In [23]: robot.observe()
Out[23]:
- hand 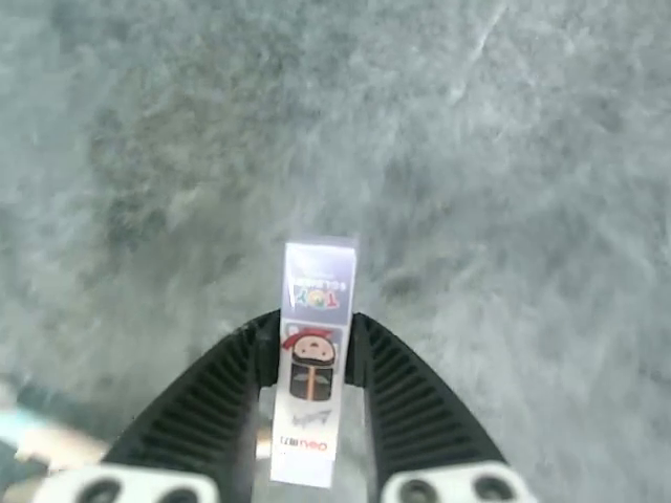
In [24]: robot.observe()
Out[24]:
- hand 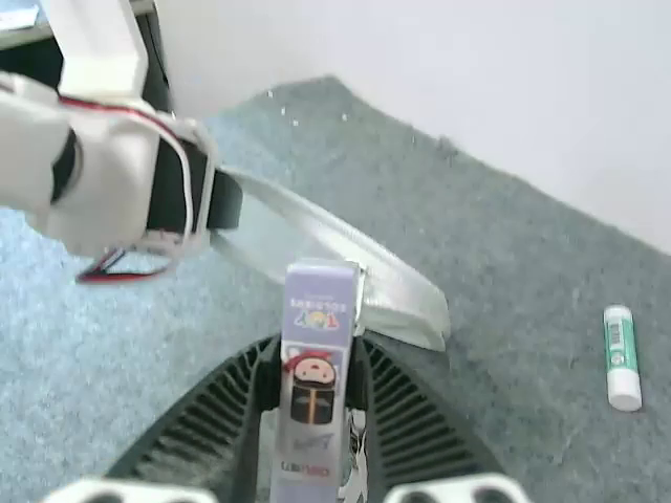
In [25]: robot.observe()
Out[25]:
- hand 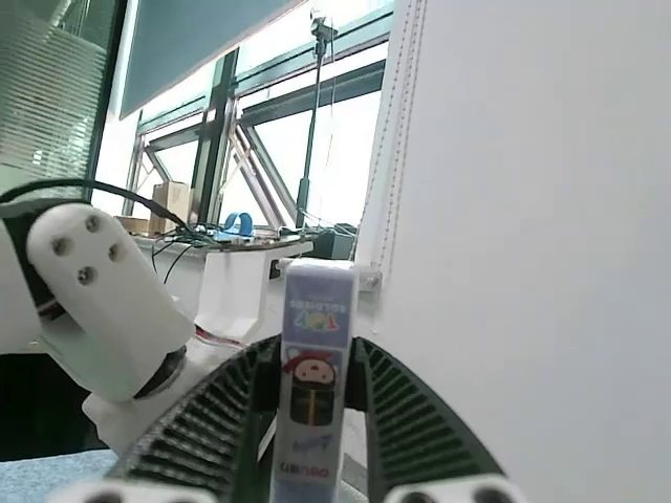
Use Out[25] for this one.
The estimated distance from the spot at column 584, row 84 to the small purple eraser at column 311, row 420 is fifty-two centimetres.
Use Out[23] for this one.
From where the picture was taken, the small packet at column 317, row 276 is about twelve centimetres away.
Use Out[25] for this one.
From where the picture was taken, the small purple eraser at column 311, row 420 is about twelve centimetres away.
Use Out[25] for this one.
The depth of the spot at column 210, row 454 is eight centimetres.
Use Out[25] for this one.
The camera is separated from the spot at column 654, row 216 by forty-five centimetres.
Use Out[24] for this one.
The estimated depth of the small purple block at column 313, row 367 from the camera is twelve centimetres.
